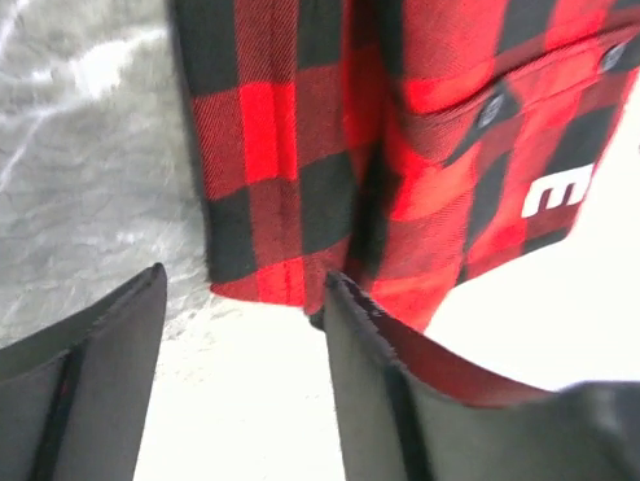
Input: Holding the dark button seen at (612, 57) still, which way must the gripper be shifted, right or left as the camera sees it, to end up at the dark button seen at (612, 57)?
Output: right
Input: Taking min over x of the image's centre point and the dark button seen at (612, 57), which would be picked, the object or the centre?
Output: the centre
